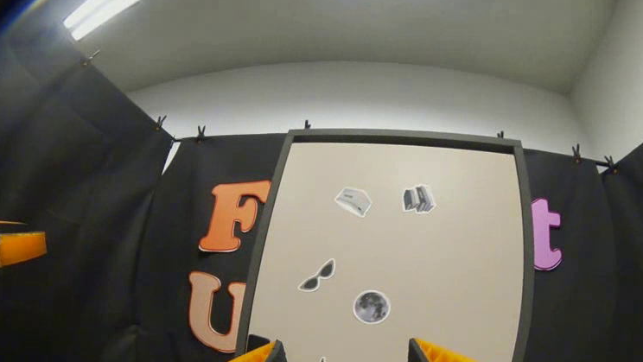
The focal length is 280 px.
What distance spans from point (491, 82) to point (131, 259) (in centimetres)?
255.1

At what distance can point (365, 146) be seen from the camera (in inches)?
19.16

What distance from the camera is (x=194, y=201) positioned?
114.3 cm

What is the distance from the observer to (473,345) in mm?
268

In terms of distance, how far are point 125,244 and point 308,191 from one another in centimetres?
94.5

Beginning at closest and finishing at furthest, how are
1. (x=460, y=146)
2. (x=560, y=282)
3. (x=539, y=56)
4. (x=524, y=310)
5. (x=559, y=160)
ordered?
(x=524, y=310), (x=460, y=146), (x=560, y=282), (x=559, y=160), (x=539, y=56)

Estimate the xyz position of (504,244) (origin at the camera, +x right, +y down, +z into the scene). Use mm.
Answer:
(265, 98, 331)

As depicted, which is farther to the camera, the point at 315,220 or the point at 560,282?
the point at 560,282

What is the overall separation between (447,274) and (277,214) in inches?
11.51

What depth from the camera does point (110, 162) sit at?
907mm

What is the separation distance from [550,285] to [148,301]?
157.9 cm

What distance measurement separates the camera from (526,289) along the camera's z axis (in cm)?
28.3

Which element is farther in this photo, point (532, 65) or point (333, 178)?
point (532, 65)

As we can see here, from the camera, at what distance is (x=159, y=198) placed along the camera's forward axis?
1.13m

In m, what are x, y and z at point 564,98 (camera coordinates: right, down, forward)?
(1.940, -0.877, 1.524)

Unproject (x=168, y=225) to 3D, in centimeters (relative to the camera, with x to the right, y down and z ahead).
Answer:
(-66.4, 19.6, 106.0)

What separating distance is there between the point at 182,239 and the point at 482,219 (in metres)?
1.09

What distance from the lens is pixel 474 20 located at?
1.40 metres

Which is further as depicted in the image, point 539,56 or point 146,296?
point 539,56

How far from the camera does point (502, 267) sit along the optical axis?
314 mm

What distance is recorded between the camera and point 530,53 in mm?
1438

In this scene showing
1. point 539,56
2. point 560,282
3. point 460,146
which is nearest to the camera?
point 460,146

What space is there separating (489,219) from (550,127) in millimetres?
1794
